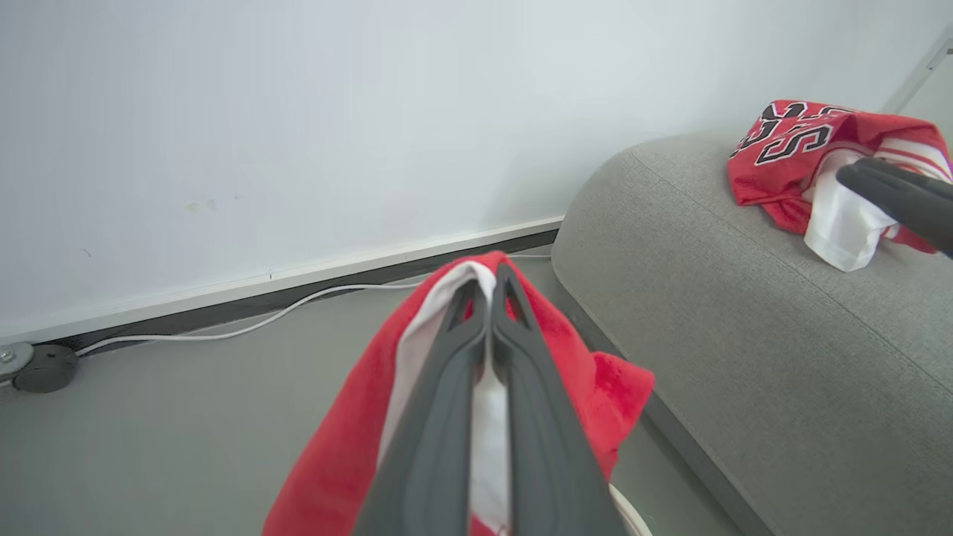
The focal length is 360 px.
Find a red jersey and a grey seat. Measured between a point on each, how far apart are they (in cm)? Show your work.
Red jersey: at (800, 144), depth: about 29.6 cm
Grey seat: at (745, 312), depth: about 32.4 cm
Gap across the image: about 14.9 cm
Depth gap = 32.4 - 29.6 = 2.8 cm
Distance = sqrt(gap across the image^2 + depth gap^2) = sqrt(14.9^2 + 2.8^2) = 15.2 cm
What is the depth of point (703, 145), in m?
0.433
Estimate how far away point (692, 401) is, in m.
0.377
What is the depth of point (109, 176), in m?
0.322
